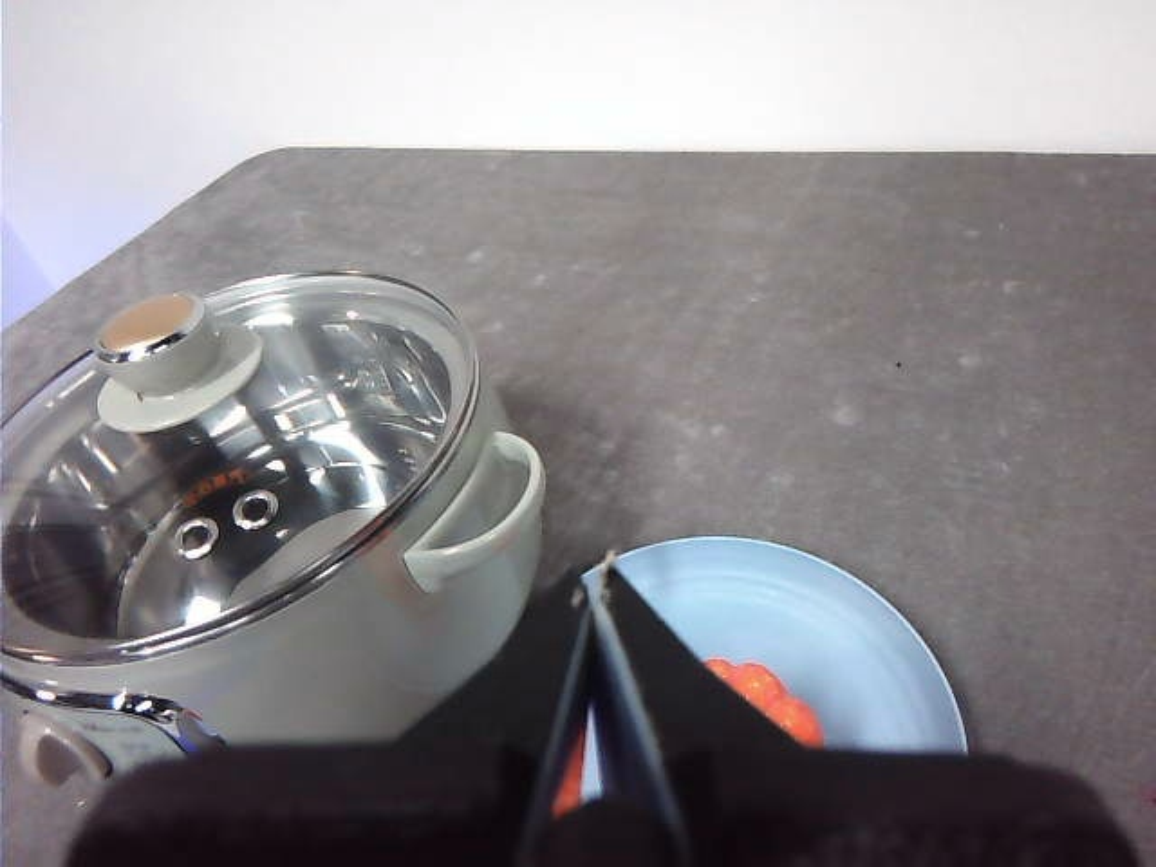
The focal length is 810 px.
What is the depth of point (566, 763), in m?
0.098
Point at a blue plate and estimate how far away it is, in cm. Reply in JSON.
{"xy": [745, 600], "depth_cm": 39.9}
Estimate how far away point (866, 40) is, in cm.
66.3
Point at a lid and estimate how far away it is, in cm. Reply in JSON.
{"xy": [242, 432], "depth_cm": 45.0}
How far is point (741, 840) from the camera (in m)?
0.054
